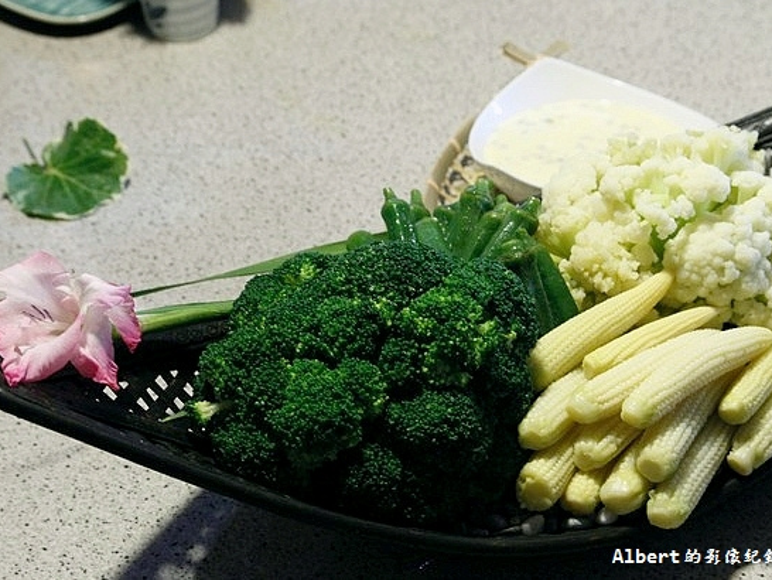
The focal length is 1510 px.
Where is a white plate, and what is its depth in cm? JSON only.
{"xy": [553, 91], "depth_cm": 99.3}
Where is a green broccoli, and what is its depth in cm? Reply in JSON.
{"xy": [376, 382], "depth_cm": 66.1}
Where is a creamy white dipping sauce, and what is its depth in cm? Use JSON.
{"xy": [564, 135], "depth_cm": 95.3}
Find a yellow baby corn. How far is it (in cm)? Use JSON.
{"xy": [693, 372], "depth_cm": 68.7}
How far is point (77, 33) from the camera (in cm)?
114.1
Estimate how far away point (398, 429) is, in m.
0.664
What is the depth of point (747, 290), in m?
0.734
